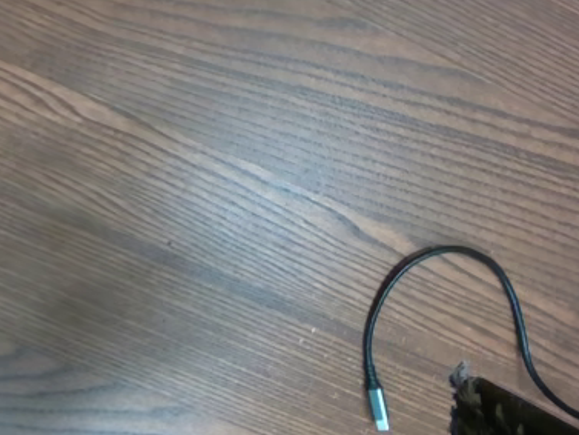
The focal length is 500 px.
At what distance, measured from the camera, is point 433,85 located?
0.362m

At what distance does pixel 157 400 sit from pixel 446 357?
202 millimetres

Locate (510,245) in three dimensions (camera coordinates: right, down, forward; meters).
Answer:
(0.154, 0.020, 0.380)

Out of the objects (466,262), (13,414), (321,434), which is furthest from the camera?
(466,262)

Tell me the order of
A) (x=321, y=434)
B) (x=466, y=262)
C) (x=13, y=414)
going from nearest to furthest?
(x=13, y=414) < (x=321, y=434) < (x=466, y=262)

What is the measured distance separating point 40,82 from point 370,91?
216 millimetres

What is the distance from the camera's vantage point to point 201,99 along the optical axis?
319 millimetres

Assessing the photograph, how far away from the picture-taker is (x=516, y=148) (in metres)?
0.380

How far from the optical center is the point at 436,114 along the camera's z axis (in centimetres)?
36.3

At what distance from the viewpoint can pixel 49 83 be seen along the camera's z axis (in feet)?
0.963

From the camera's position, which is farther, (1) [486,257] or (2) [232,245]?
(1) [486,257]

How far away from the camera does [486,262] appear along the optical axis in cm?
37.4

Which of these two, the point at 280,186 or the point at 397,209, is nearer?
the point at 280,186

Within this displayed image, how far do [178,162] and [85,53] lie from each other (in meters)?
0.090

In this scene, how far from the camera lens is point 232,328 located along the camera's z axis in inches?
12.88

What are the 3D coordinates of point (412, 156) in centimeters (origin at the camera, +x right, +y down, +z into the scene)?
(8.2, -4.2, 35.9)

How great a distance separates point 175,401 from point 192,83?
0.208 metres

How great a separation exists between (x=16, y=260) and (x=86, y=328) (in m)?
0.061

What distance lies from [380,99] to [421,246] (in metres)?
0.105

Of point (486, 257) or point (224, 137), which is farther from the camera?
point (486, 257)

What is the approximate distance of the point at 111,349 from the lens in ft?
1.005

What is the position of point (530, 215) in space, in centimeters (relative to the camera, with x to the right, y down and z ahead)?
(16.9, -0.1, 38.4)

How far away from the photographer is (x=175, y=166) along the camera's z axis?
31.5cm
